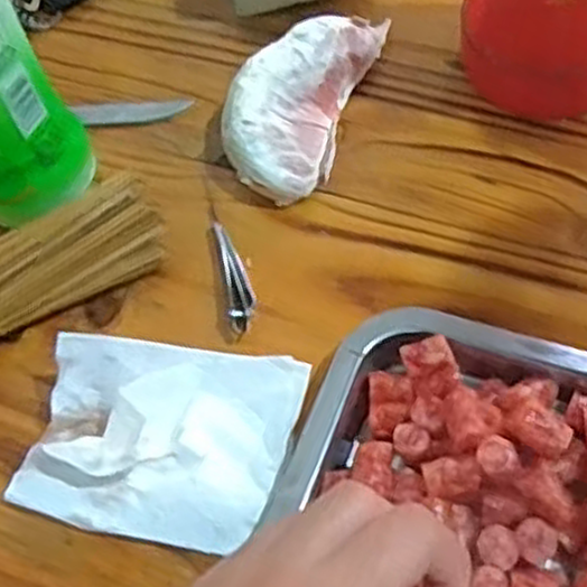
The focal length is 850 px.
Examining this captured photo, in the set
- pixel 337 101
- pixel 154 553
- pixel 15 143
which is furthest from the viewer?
pixel 337 101

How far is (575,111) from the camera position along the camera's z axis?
448 millimetres

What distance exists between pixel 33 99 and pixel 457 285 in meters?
0.223

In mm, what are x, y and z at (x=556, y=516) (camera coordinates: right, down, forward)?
(101, 85, 326)

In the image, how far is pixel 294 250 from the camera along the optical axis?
1.420 ft

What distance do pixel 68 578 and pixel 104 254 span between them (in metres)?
0.143

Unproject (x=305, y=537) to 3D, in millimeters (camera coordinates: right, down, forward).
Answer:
(4, 75, 271)

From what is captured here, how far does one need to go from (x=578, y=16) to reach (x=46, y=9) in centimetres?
33.6

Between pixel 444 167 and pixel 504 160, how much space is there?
0.108ft

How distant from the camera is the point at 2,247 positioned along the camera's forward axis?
41.5 centimetres

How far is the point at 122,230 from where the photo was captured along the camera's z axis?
1.373 feet

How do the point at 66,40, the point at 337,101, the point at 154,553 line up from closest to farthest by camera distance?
the point at 154,553, the point at 337,101, the point at 66,40

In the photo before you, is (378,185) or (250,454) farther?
(378,185)

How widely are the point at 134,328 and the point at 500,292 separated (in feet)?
0.595

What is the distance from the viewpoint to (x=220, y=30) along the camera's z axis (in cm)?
52.6

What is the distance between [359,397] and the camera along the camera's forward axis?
0.369 m

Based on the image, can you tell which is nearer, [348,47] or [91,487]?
[91,487]

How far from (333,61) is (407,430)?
0.221 metres

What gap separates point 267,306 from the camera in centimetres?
41.8

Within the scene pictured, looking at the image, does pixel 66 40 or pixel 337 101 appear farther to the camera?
pixel 66 40

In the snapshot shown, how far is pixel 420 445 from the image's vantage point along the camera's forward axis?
1.140 feet

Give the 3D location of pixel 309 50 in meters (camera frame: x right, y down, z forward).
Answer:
(0.009, -0.134, 0.461)

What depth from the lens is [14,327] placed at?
421mm
